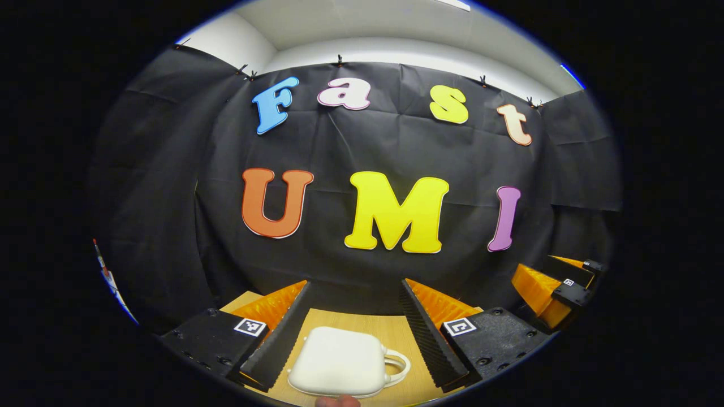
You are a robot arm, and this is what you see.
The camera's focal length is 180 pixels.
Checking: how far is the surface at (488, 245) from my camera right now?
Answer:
approximately 55.8 cm
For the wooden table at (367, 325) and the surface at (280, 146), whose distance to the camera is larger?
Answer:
the surface at (280, 146)
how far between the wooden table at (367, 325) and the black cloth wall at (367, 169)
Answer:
approximately 63.5 cm
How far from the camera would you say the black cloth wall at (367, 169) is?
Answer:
approximately 58.3 cm
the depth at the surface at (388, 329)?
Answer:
approximately 50.5 cm
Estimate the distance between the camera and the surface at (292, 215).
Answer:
approximately 60.9 cm
